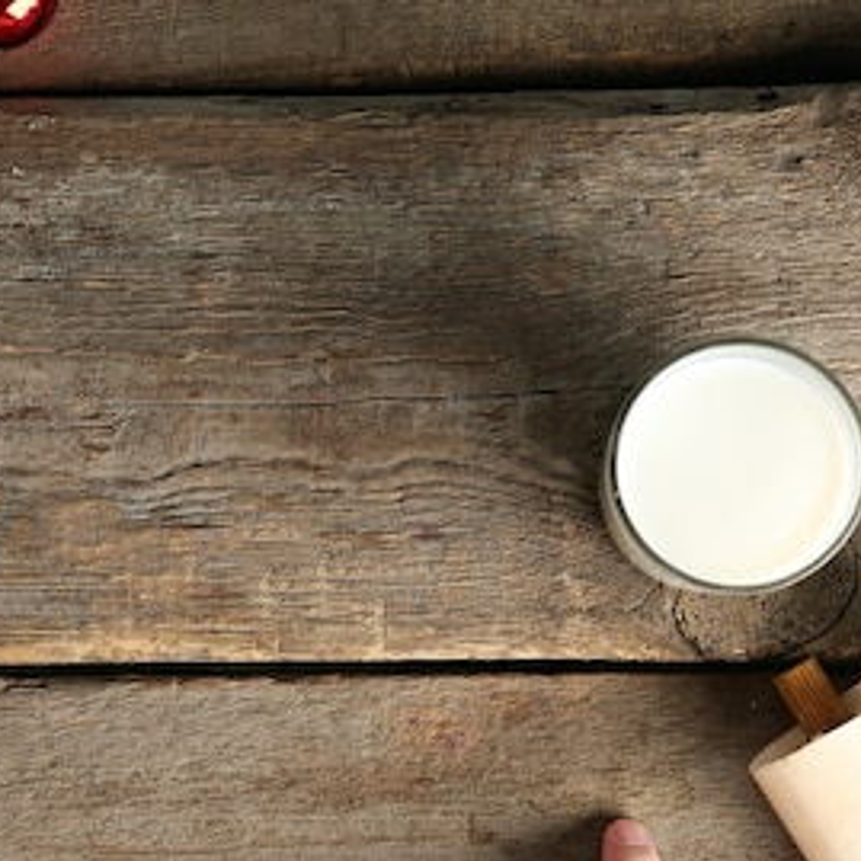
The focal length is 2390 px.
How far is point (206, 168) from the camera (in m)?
0.720
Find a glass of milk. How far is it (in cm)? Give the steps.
Location: (734, 468)
Opposite edges: (606, 523), (859, 417)
Apparent span = sqrt((859 - 606)^2 + (523 - 417)^2) = 274 px
Physical span: about 7.8 cm
Depth = focal length * physical span / apparent span = 2390 * 7.8 / 274 = 68.0 cm
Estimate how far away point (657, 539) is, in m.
0.683
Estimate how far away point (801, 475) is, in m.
0.682
